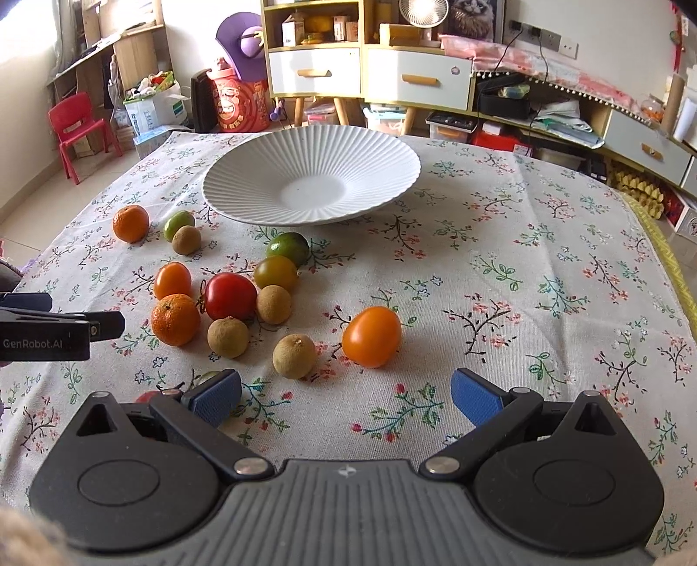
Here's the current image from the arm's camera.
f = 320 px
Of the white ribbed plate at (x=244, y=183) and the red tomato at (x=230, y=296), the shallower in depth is the red tomato.
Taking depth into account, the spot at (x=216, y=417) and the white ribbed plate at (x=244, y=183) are 26.0 centimetres apart.
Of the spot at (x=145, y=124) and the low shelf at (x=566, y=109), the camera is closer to the low shelf at (x=566, y=109).
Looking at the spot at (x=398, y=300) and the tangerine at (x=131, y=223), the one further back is the tangerine at (x=131, y=223).
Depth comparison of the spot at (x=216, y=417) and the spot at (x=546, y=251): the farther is the spot at (x=546, y=251).
